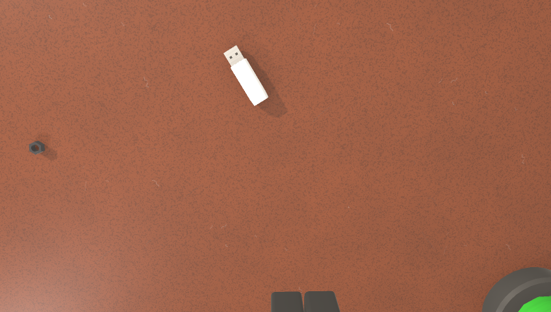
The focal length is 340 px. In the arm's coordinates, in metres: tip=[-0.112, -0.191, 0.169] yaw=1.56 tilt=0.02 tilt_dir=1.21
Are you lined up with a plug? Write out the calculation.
Plug: pixel (245, 75)
Going straight down, the gripper lands at: (278, 162)
Gap right in the image ≈ -0.027 m
Gap up in the image ≈ 0.074 m
Image right, in the arm's axes = (cos(yaw), sin(yaw)) = (cos(1.56), sin(1.56)) = (0.011, 1.000)
Image up, in the arm's axes = (-sin(yaw), cos(yaw)) = (-1.000, 0.011)
Move = gap right × image right + gap up × image up = -0.027 × (0.011, 1.000) + 0.074 × (-1.000, 0.011) = (-0.074, -0.026) m
Target = tip + move = (-0.112, -0.191) + (-0.074, -0.026) = (-0.186, -0.217) m
Length of the move = √((-0.074)² + (-0.026)²) = 0.078 m
Lined up (within 0.02 m)? 0.078 ≥ 0.02, so no
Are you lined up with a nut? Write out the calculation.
Nut: pixel (34, 149)
Going straight down, the gripper lands at: (278, 162)
Gap right in the image ≈ -0.206 m
Gap up in the image ≈ 0.016 m
Image right, in the arm's axes = (cos(yaw), sin(yaw)) = (cos(1.56), sin(1.56)) = (0.011, 1.000)
Image up, in the arm's axes = (-sin(yaw), cos(yaw)) = (-1.000, 0.011)
Move = gap right × image right + gap up × image up = -0.206 × (0.011, 1.000) + 0.016 × (-1.000, 0.011) = (-0.018, -0.206) m
Target = tip + move = (-0.112, -0.191) + (-0.018, -0.206) = (-0.130, -0.397) m
Length of the move = √((-0.018)² + (-0.206)²) = 0.207 m
Lined up (within 0.02 m)? 0.207 ≥ 0.02, so no
